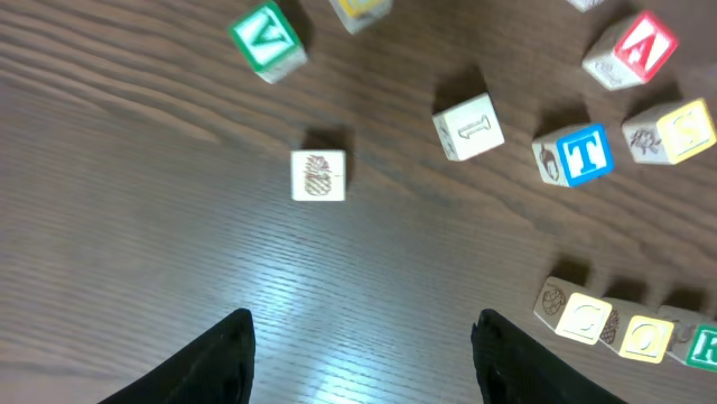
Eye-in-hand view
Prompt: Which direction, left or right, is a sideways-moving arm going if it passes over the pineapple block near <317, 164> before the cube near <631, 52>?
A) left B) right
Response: B) right

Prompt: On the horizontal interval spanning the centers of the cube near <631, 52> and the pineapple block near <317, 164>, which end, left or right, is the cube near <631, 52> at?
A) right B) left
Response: A) right

